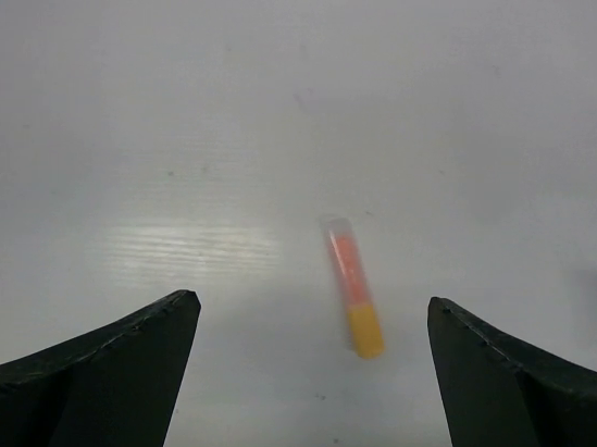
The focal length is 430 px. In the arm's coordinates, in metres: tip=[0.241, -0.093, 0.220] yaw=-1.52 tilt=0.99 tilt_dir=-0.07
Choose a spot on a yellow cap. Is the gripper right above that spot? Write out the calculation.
Yellow cap: pixel (364, 325)
Spot straight below the gripper: (275, 300)
Offset right in the picture ≈ 0.073 m
Offset up in the picture ≈ -0.020 m
Picture right, in the arm's axes = (cos(yaw), sin(yaw)) = (cos(-1.52), sin(-1.52)) = (0.051, -0.999)
Picture up, in the arm's axes = (-sin(yaw), cos(yaw)) = (0.999, 0.051)
Move = offset right × picture right + offset up × picture up = 0.073 × (0.051, -0.999) + (-0.020) × (0.999, 0.051) = (-0.016, -0.074) m
Target = tip + move = (0.241, -0.093) + (-0.016, -0.074) = (0.225, -0.167) m
Distance to move = √((-0.016)² + (-0.074)²) = 0.076 m
Lined up (within 0.02 m)? 0.076 ≥ 0.02, so no
